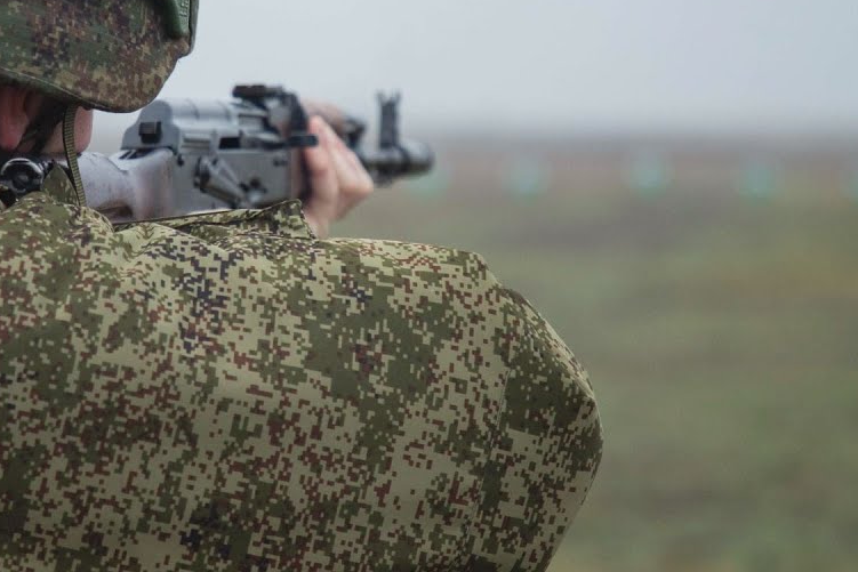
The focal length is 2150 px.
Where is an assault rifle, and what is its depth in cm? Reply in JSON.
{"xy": [231, 154], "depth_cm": 172.9}
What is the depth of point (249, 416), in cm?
104.5
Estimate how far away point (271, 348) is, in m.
1.051
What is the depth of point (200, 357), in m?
1.039
